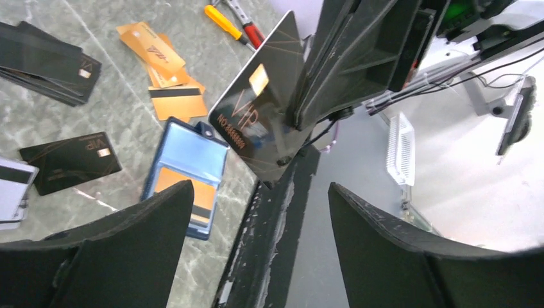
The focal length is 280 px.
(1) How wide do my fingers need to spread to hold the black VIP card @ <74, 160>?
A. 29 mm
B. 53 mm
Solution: B.
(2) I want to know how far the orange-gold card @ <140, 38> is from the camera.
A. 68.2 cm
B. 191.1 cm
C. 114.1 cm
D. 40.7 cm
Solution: D.
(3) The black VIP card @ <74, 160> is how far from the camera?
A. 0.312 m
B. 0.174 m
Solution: A.
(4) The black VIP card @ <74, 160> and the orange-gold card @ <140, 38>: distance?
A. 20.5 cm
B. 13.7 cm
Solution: A.
